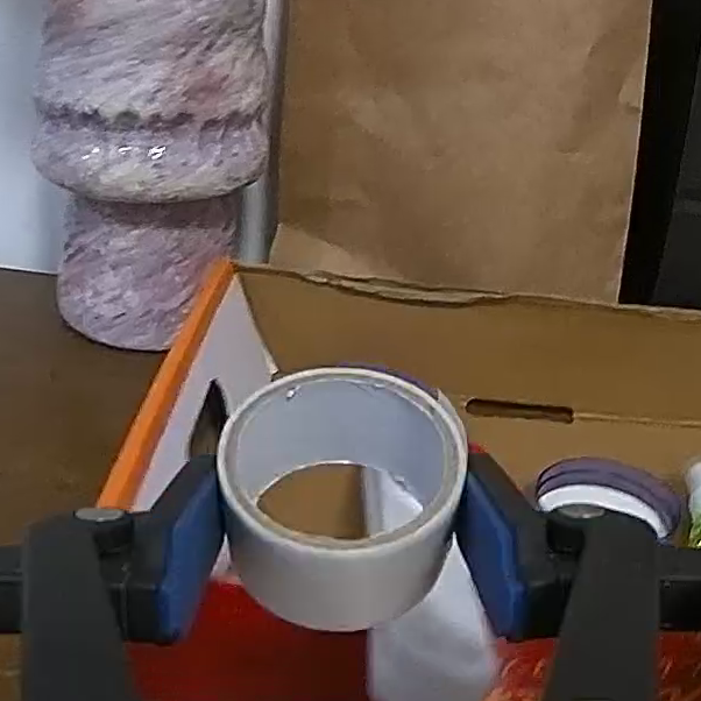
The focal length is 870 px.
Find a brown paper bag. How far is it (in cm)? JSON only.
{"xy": [461, 43], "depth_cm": 45.5}
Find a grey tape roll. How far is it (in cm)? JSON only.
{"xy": [319, 417], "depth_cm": 16.0}
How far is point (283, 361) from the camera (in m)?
0.453
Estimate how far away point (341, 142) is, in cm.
48.7
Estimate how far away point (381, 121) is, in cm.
47.6
